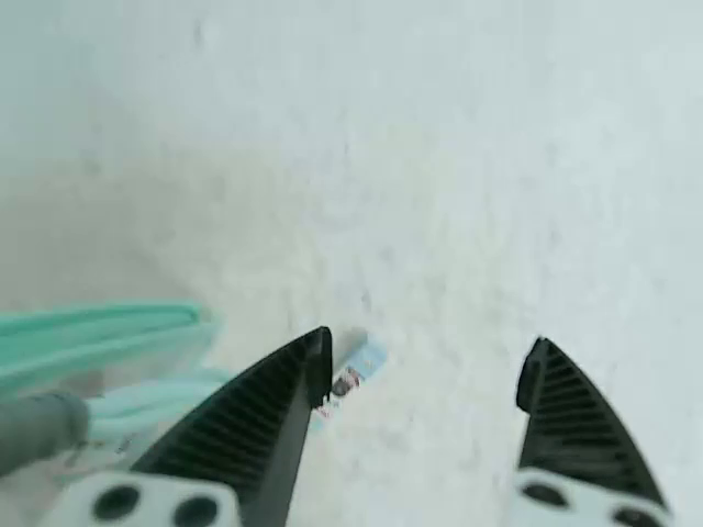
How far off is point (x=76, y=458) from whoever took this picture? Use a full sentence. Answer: Measured from the camera, point (x=76, y=458) is 304 mm away.
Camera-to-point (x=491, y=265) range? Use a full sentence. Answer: The z-distance from the camera to point (x=491, y=265) is 293 mm.
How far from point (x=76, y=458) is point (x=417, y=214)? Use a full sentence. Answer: From point (x=417, y=214) to point (x=76, y=458) it is 257 mm.
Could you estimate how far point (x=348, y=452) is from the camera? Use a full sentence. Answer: Point (x=348, y=452) is at a depth of 291 mm.
